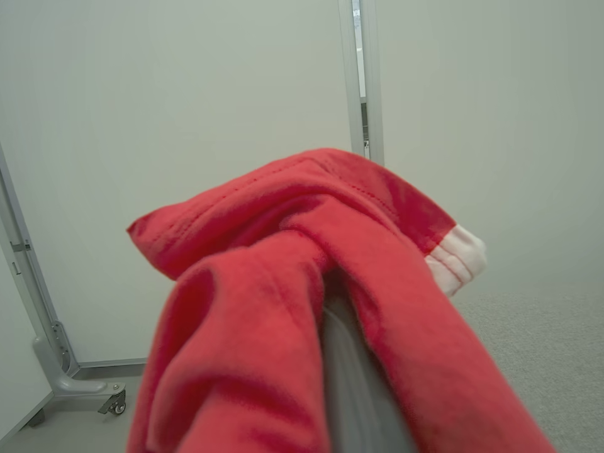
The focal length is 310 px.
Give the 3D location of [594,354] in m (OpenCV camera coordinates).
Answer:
(0.347, 0.152, 0.356)

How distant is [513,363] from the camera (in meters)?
0.373

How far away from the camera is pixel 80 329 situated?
935mm

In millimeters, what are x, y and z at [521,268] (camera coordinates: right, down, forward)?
(607, 116, 855)

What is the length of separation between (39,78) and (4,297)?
57.1 cm

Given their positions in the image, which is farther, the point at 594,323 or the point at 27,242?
the point at 27,242

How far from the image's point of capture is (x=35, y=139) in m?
0.802

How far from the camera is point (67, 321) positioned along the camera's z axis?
93.0 centimetres

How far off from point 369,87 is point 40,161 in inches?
35.69

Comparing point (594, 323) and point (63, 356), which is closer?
point (594, 323)

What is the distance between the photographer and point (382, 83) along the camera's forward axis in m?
0.760

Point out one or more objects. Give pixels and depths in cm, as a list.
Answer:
- seat [586, 326]: 40.6 cm

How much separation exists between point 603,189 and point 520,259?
0.905 feet

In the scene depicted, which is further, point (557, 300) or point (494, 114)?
point (494, 114)

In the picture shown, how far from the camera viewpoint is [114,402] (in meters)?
0.824

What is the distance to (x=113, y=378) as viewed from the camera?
3.243 ft

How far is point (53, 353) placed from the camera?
2.719 feet

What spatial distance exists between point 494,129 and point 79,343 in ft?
4.442
